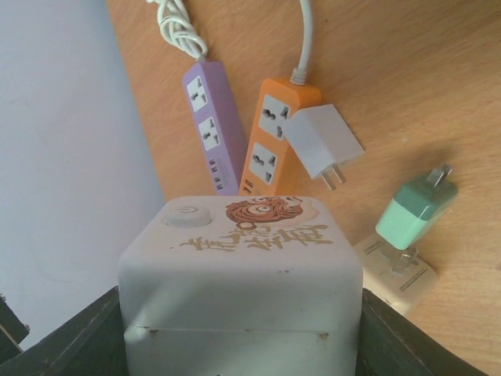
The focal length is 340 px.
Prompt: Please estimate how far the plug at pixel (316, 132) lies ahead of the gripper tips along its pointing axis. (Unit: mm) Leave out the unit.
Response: 180

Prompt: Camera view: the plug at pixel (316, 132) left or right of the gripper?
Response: right

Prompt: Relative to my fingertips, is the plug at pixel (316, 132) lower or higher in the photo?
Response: higher

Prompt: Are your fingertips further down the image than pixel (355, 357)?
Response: no

